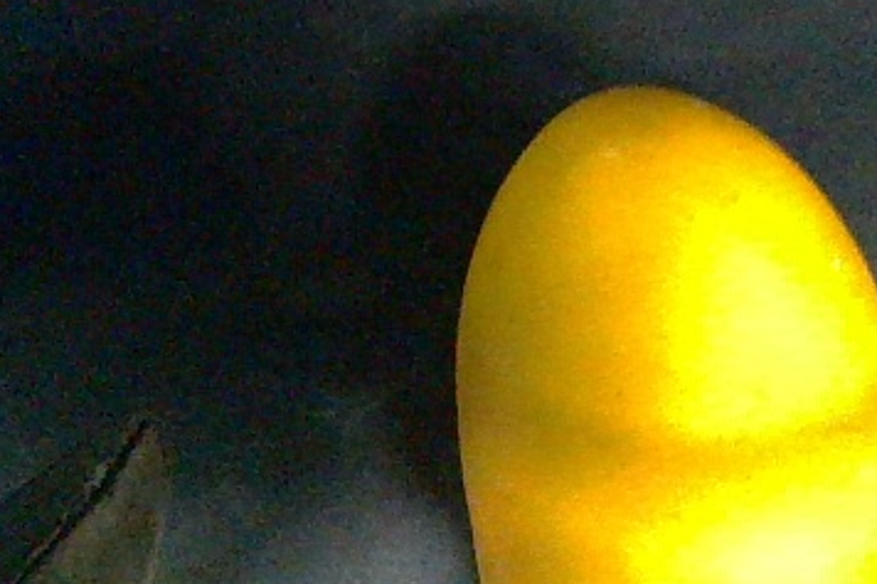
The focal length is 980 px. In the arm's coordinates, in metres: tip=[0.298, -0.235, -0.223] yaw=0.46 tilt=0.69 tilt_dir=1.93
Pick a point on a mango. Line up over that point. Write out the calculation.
Mango: at (718, 466)
Where the gripper would land: (544, 424)
Gap right in the picture ≈ 0.016 m
Gap up in the picture ≈ -0.004 m
Picture right, in the arm's axes = (cos(yaw), sin(yaw)) = (cos(0.46), sin(0.46)) = (0.896, 0.444)
Picture up, in the arm's axes = (-sin(yaw), cos(yaw)) = (-0.444, 0.896)
Move = gap right × picture right + gap up × picture up = 0.016 × (0.896, 0.444) + (-0.004) × (-0.444, 0.896) = (0.016, 0.004) m
New position = tip + move = (0.298, -0.235) + (0.016, 0.004) = (0.314, -0.231) m
Length of the move = √(0.016² + 0.004²) = 0.016 m
Lined up before the move (within 0.02 m)? 0.016 < 0.02, so yes
